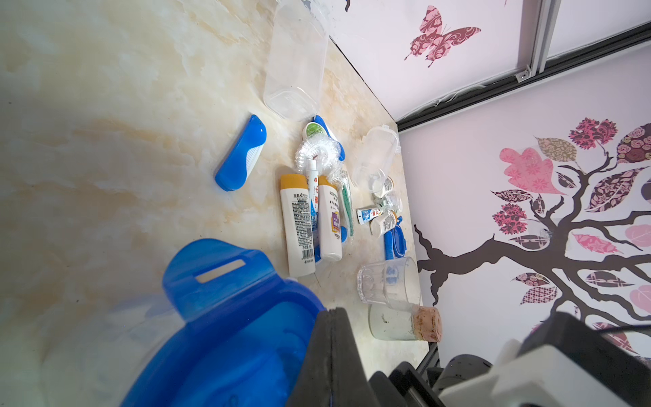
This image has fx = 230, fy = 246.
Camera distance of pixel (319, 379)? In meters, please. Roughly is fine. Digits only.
0.06
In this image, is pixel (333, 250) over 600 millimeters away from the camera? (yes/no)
no
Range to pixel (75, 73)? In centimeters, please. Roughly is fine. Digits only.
16
